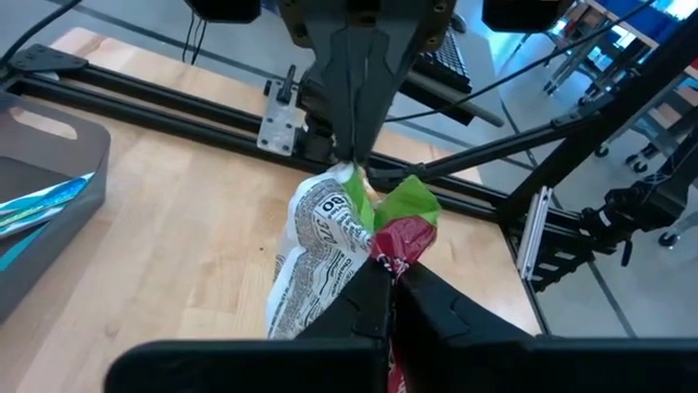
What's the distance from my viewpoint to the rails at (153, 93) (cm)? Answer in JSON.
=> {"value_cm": 49.0}
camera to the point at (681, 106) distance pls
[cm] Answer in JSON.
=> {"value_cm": 325.2}
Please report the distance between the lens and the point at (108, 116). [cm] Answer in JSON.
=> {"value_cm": 45.1}
